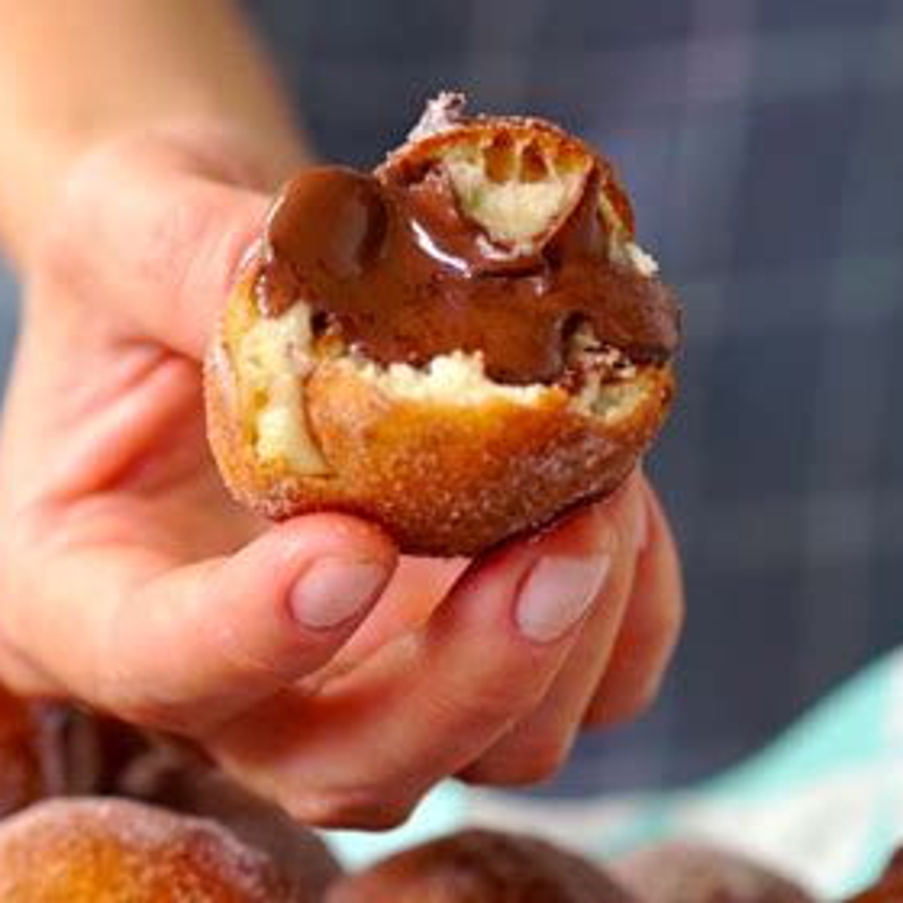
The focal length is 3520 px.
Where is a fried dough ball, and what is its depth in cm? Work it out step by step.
Pixel: (443, 340)
Opposite edges: (214, 449), (636, 246)
Size in the image = √((636 - 214)² + (449 - 246)²) = 468 px
True size ≈ 4.8 cm
Depth = focal length × true size / size in the image = 3520 × 4.8 / 468 = 36.1 cm
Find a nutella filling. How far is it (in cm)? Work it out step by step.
Pixel: (456, 275)
Opposite edges: (269, 240), (678, 320)
Size in the image = √((678 - 269)² + (320 - 240)²) = 417 px
True size ≈ 4.3 cm
Depth = focal length × true size / size in the image = 3520 × 4.3 / 417 = 36.3 cm
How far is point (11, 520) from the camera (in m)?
0.454
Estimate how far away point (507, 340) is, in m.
0.358
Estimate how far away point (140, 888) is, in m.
0.401
